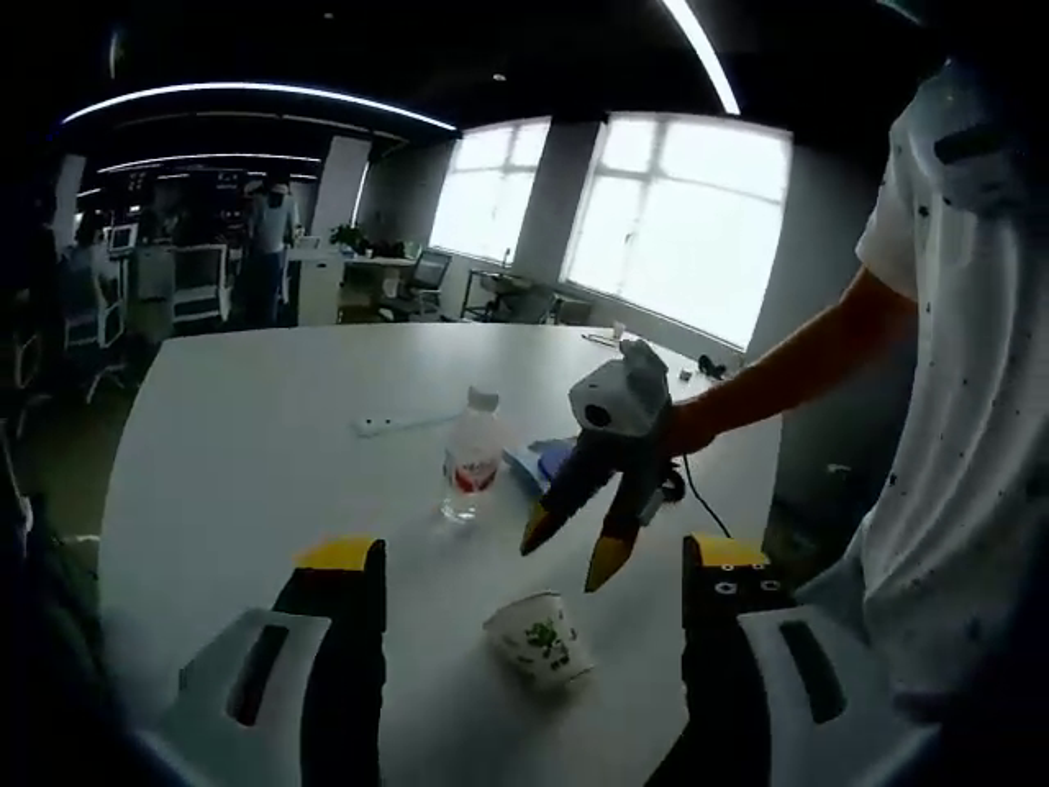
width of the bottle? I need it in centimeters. Roughly 5.5cm.
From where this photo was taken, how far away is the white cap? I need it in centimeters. Roughly 33.6cm.
